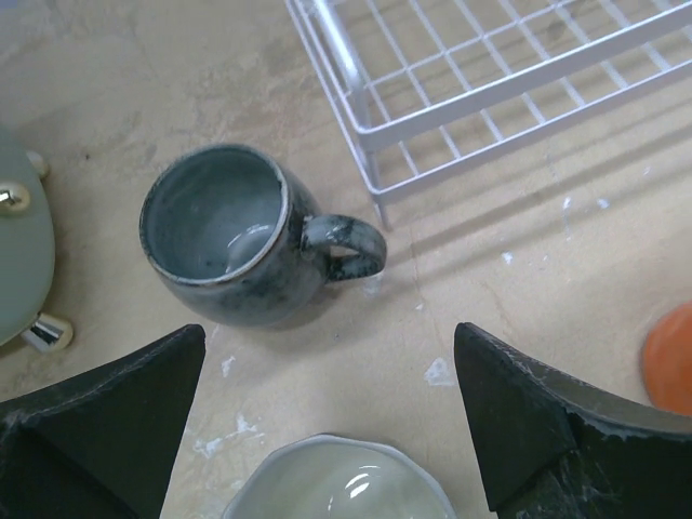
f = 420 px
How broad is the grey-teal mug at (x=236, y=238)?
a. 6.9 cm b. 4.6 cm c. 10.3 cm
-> c
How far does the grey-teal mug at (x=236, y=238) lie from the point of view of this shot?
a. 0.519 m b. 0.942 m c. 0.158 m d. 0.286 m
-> d
